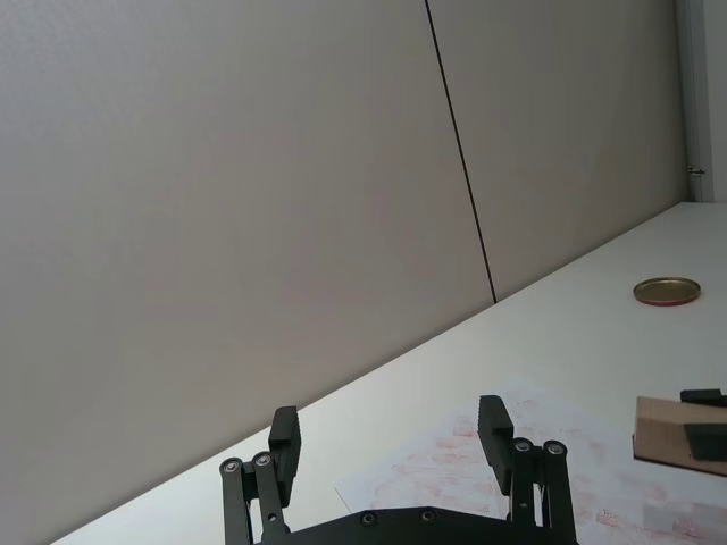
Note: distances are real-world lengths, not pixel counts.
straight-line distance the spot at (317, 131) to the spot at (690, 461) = 40.1 cm
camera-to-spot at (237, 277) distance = 44.7 cm
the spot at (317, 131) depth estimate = 46.5 cm
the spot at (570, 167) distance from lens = 64.7 cm
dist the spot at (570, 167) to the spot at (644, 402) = 48.0 cm
